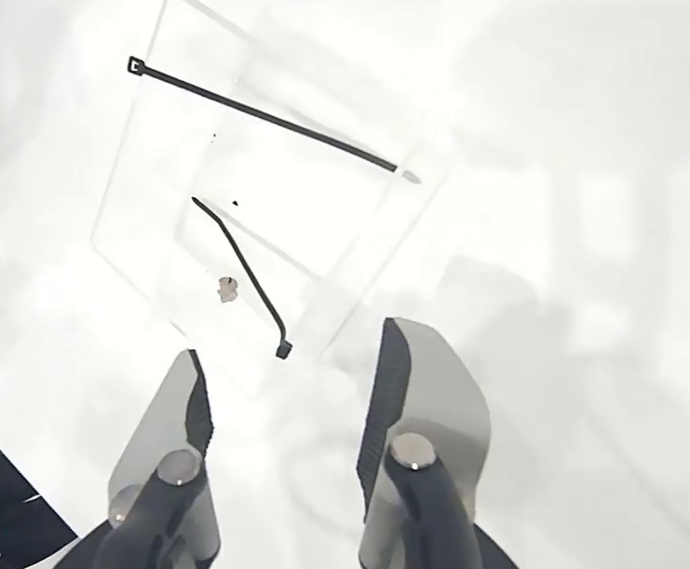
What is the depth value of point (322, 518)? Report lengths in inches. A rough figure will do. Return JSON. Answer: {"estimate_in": 8}
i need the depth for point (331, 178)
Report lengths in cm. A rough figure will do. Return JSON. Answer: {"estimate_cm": 17}
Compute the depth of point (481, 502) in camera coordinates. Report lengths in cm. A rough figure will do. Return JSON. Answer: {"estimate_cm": 16}
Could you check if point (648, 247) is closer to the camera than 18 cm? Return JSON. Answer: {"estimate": true}
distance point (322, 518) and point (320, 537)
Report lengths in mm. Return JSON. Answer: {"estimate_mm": 11}
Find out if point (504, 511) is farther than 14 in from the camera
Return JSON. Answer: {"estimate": false}
